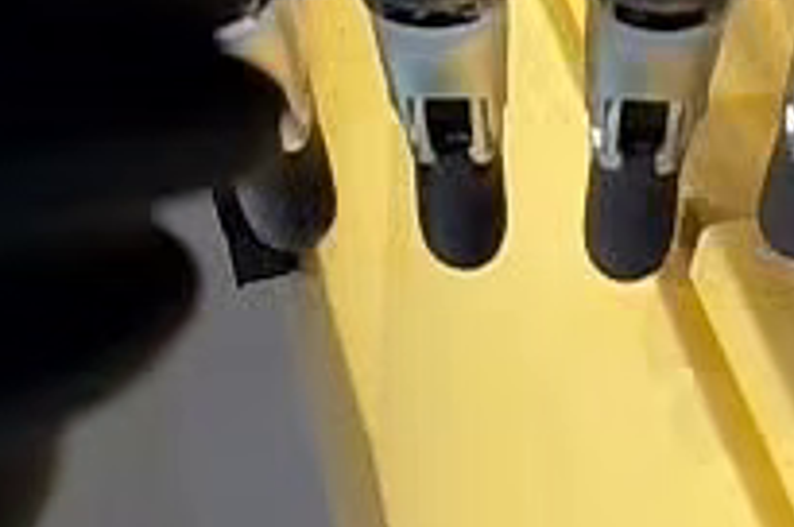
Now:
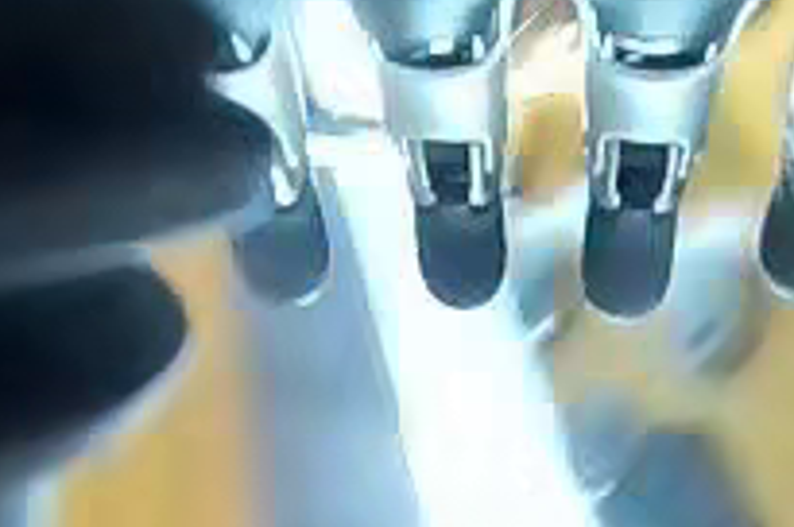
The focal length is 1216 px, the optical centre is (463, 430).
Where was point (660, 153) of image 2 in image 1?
on the gripper
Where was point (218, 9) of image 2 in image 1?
on the gripper
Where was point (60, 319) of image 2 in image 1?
on the gripper
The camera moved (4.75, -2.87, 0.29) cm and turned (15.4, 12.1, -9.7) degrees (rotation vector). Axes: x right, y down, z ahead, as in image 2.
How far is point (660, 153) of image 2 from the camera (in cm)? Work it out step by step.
Same point in image 1: it moves with the camera, so can't triangulate
Estimated depth ≈ 17.1 cm
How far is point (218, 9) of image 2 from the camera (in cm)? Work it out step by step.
Same point in image 1: it moves with the camera, so can't triangulate
Estimated depth ≈ 6.9 cm
